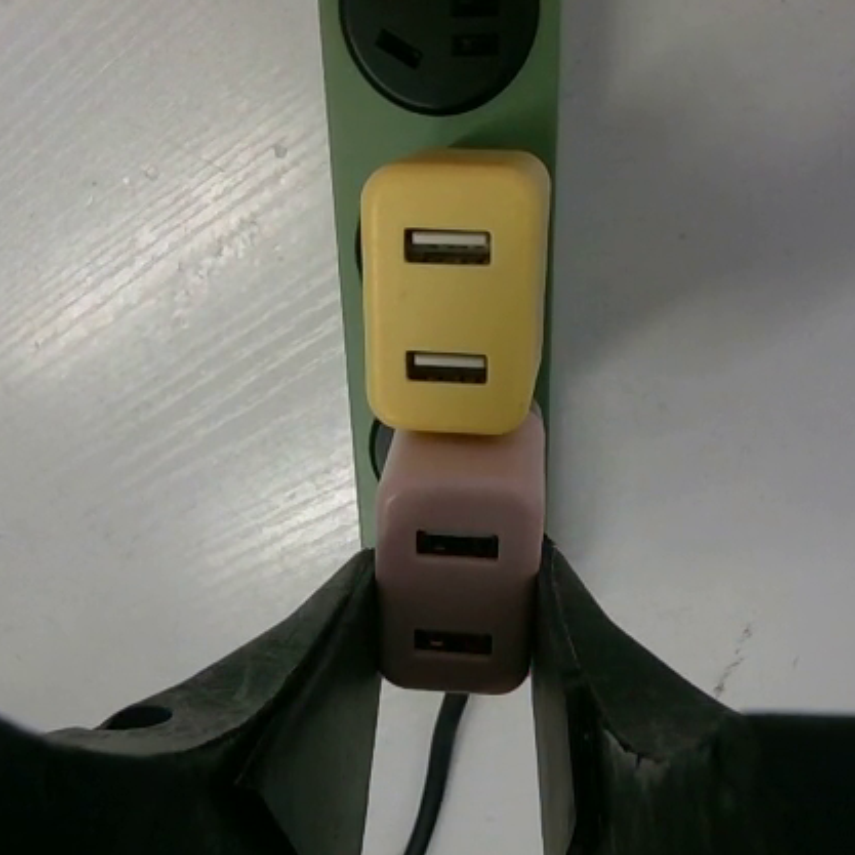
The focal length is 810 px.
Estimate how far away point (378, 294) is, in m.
0.12
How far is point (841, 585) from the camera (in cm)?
22.3
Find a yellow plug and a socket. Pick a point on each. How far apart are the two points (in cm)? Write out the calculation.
Yellow plug: pixel (454, 222), depth ≈ 11.5 cm
Socket: pixel (439, 48), depth ≈ 14.9 cm
Offset across the image ≈ 4.3 cm
Depth offset = 14.9 - 11.5 = 3.4 cm
Total distance = √(offset across the image² + depth offset²) = √(4.3² + 3.4²) = 5.5 cm
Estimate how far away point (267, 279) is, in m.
0.20
